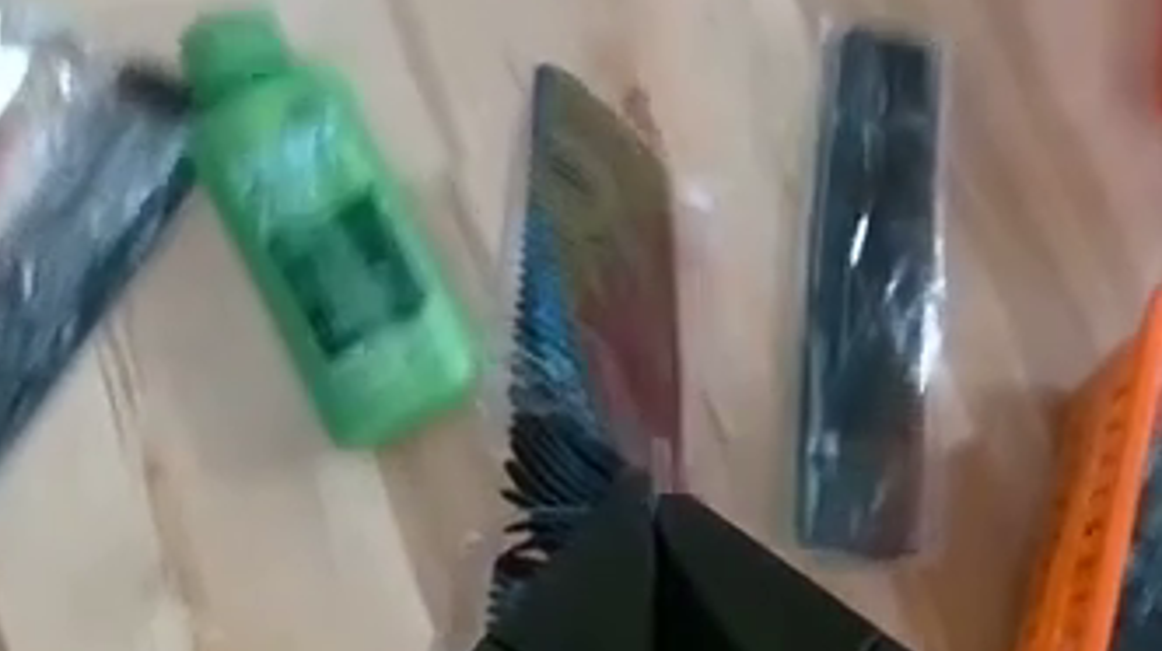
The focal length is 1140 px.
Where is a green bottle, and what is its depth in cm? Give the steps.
Pixel: (330, 236)
Opposite edges: (215, 14), (420, 424)
Size in pixels = √((420 - 215)² + (424 - 14)²) = 458 px
True size ≈ 10.0 cm
Depth = focal length · true size / size in pixels = 1140 · 10.0 / 458 = 24.9 cm
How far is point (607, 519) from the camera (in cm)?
9.8
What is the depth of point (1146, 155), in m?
0.282
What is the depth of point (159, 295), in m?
0.260
